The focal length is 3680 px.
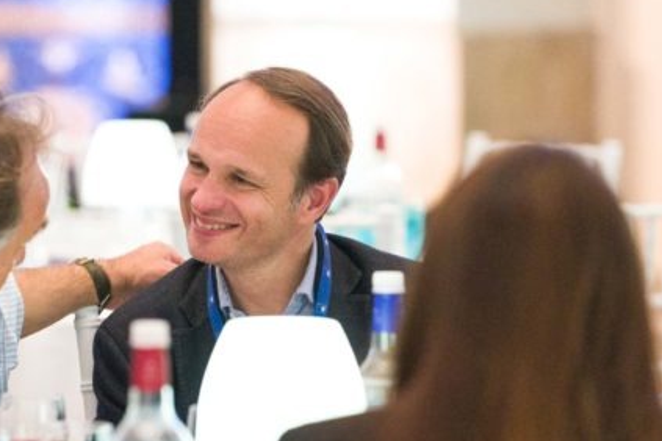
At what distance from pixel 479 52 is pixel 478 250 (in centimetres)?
1352

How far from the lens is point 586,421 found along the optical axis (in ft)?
8.76

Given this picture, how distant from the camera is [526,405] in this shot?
2648mm

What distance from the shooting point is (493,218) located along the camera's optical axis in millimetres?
2679

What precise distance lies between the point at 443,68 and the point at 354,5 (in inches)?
20.1

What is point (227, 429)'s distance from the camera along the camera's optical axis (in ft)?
12.9

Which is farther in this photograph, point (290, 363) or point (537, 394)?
point (290, 363)

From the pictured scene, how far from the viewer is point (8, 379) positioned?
216 inches

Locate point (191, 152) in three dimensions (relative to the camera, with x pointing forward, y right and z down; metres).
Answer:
(5.81, -0.22, -0.11)

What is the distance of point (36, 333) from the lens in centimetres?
573

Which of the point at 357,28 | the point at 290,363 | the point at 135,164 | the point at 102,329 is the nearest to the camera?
the point at 290,363

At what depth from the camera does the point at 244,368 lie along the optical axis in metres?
3.93

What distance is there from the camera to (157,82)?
17.0 meters

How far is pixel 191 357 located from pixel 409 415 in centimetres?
272

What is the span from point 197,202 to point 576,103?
10884 mm

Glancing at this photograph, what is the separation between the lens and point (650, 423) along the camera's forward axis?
2732mm

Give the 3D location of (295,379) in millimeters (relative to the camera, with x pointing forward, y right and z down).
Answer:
(3930, -38, 170)

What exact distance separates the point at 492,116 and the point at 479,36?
0.41 m

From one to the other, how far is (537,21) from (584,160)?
13.5 meters

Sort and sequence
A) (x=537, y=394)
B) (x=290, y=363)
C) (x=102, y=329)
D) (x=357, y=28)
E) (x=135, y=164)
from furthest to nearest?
(x=357, y=28), (x=135, y=164), (x=102, y=329), (x=290, y=363), (x=537, y=394)

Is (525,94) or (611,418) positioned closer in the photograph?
(611,418)

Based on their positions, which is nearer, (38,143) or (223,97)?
(38,143)

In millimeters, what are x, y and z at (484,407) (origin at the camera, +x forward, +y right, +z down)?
(2650, 110, 135)
